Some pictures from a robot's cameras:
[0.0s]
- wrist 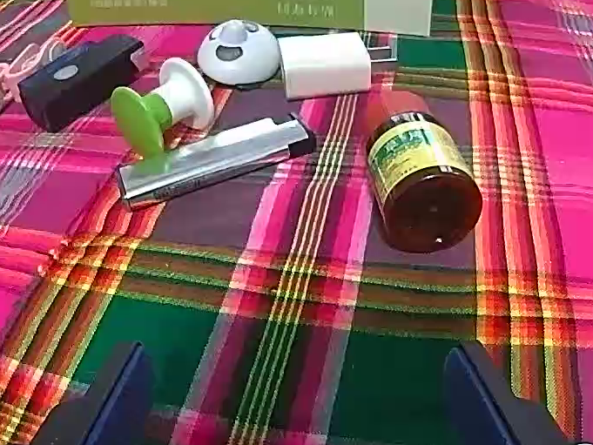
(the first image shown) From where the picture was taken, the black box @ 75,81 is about 9.2 inches away.
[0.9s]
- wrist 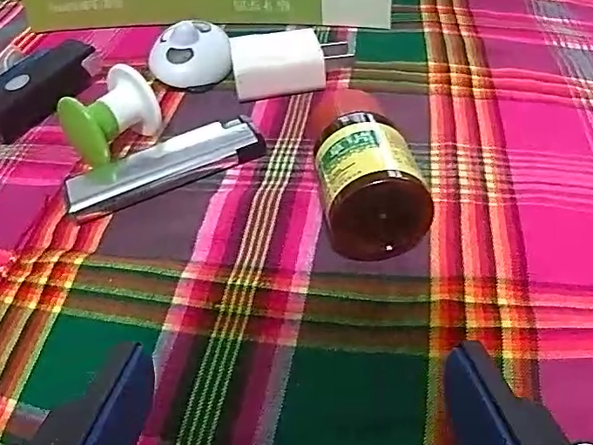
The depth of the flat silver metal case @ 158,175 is 7.5 inches.
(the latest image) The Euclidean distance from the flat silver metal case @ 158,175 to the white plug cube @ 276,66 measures 2.8 inches.
